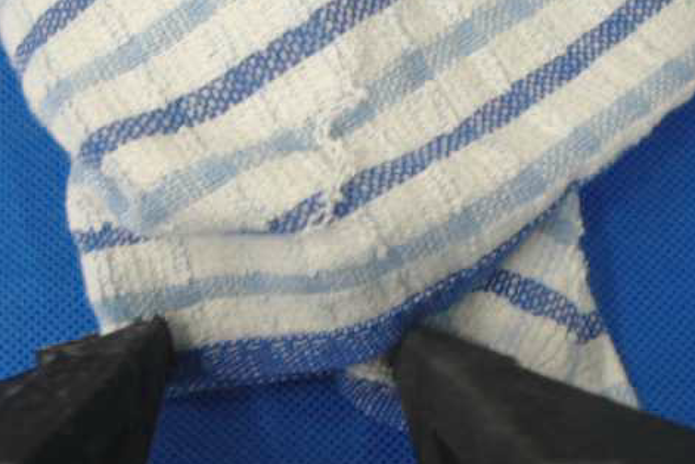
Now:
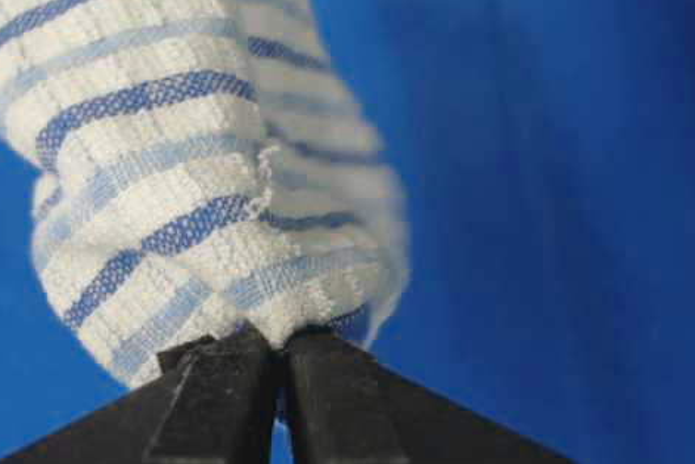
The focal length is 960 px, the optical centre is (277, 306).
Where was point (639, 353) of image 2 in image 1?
out of view
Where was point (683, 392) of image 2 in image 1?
out of view
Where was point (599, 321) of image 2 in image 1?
out of view
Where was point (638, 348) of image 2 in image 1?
out of view
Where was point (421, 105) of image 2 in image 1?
out of view
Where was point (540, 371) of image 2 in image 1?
out of view
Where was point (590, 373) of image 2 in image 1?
out of view
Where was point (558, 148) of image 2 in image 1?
out of view
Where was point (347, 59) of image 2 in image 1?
out of view
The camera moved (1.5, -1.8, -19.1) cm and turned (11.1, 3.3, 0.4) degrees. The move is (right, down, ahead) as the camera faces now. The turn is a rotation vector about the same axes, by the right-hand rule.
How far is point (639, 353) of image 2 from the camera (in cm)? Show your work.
Same point in image 1: out of view, so can't triangulate
Depth by eye ≈ 38.7 cm
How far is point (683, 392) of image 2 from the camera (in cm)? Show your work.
Same point in image 1: out of view, so can't triangulate
Depth by eye ≈ 38.3 cm
